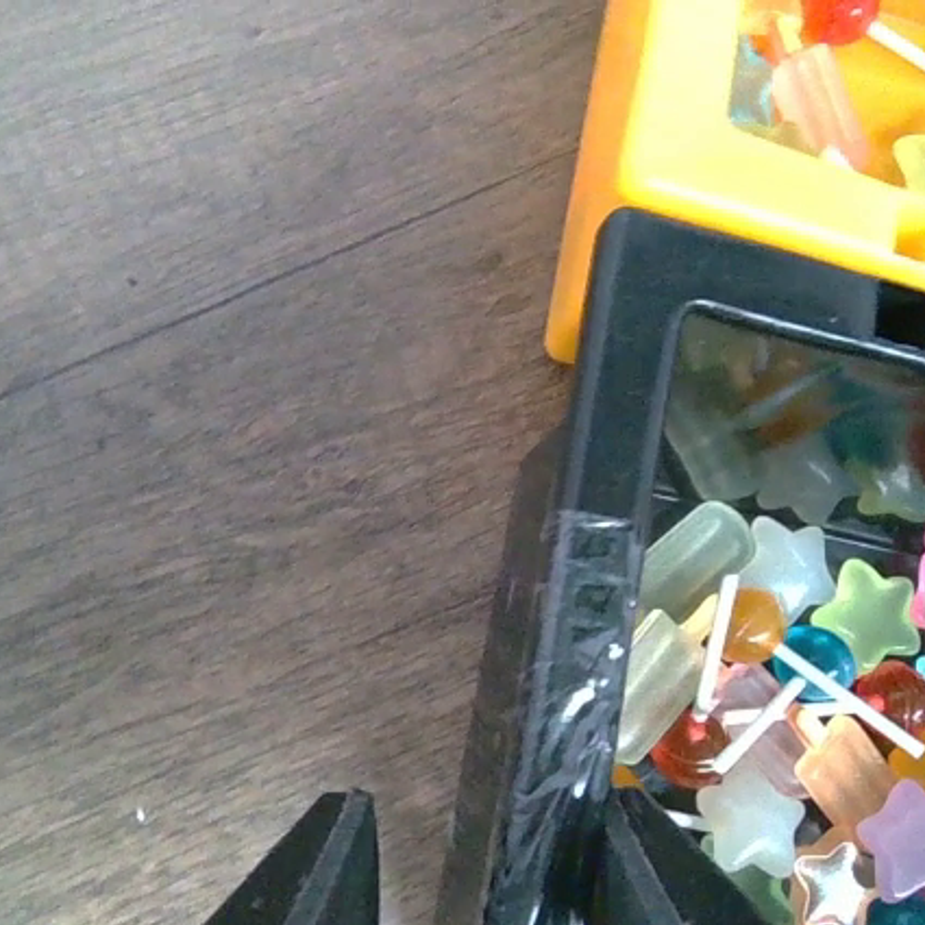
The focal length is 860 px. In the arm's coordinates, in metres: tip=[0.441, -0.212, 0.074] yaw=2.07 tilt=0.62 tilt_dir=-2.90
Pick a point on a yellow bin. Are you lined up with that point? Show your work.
Yellow bin: pixel (667, 153)
Where the gripper would land if lowered straight down: (484, 840)
Offset right in the image ≈ 0.019 m
Offset up in the image ≈ 0.077 m
Image right, in the arm's axes = (cos(yaw), sin(yaw)) = (cos(2.07), sin(2.07)) = (-0.479, 0.878)
Image up, in the arm's axes = (-sin(yaw), cos(yaw)) = (-0.878, -0.479)
Move = offset right × image right + offset up × image up = 0.019 × (-0.479, 0.878) + 0.077 × (-0.878, -0.479) = (-0.077, -0.020) m
New position = tip + move = (0.441, -0.212) + (-0.077, -0.020) = (0.364, -0.232) m
Distance to move = √((-0.077)² + (-0.020)²) = 0.080 m
Lined up (within 0.02 m)? 0.080 ≥ 0.02, so no
